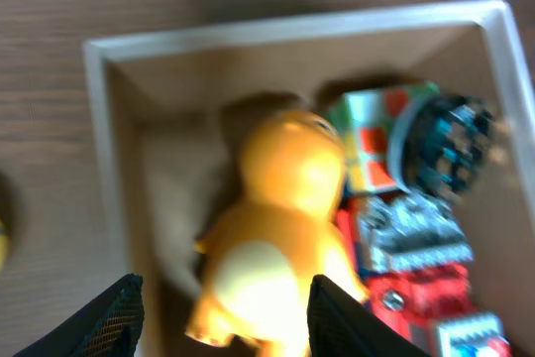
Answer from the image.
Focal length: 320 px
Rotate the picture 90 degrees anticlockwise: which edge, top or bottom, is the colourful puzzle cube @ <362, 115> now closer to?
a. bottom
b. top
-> b. top
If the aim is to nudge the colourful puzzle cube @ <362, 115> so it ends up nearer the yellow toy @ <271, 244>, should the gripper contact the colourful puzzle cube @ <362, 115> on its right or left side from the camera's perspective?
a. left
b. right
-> b. right
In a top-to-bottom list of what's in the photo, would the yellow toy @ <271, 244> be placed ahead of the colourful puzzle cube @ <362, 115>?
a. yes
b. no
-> b. no
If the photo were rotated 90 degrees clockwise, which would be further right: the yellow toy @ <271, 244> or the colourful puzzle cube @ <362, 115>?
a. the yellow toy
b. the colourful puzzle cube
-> b. the colourful puzzle cube
